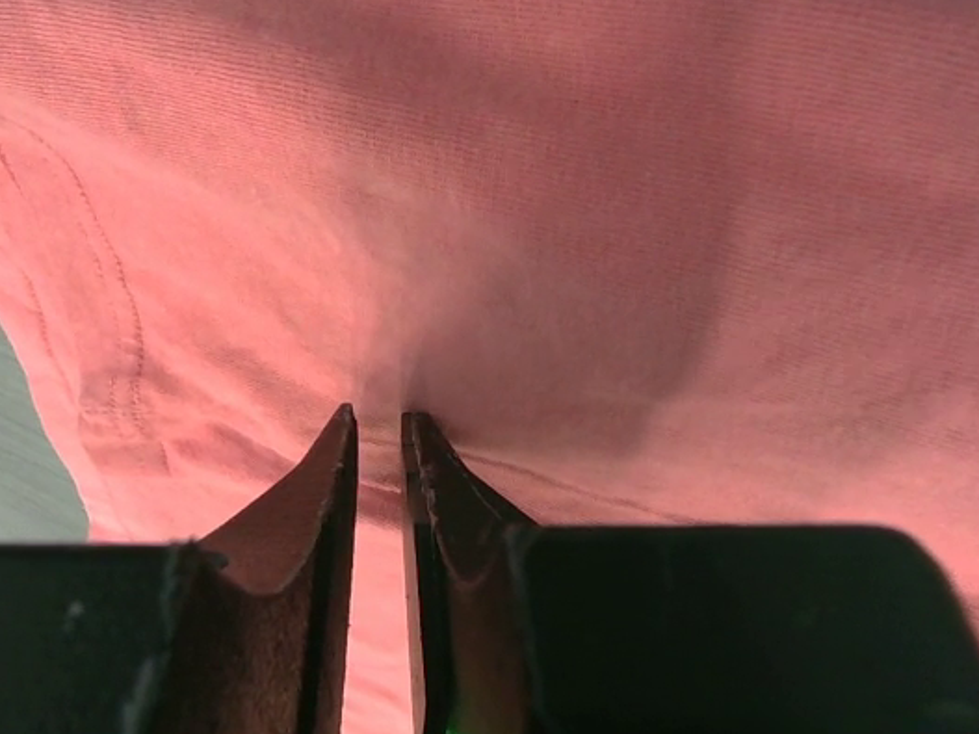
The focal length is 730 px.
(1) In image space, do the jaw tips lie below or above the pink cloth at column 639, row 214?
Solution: below
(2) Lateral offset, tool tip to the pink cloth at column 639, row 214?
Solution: right 3.6 cm
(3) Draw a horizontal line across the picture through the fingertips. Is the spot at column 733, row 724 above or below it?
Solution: below
